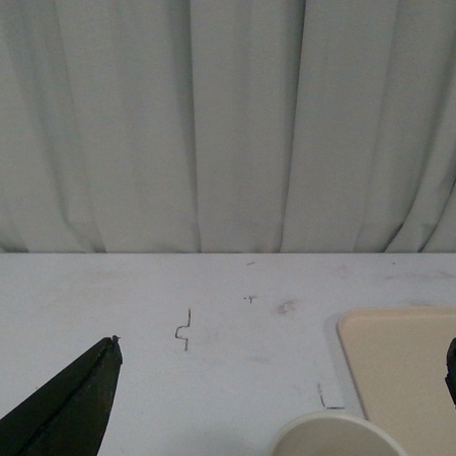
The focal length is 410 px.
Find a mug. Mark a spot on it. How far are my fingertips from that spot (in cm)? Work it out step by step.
Where the fingertips would meet: at (274, 334), depth ≈ 10.2 cm
Mug: at (340, 452), depth ≈ 28.4 cm
Ahead = object depth − fingertip depth = 28.4 − 10.2 = 18.2 cm
Right of the fingertips ≈ 6.3 cm
Down from the fingertips ≈ 12.2 cm
Total distance = √(ahead² + right² + down²) = √(18.2² + 6.3² + 12.2²) = 22.8 cm
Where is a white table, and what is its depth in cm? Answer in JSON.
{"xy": [38, 305], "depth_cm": 50.8}
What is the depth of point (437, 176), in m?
0.53
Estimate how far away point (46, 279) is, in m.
0.56
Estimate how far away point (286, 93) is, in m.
0.46
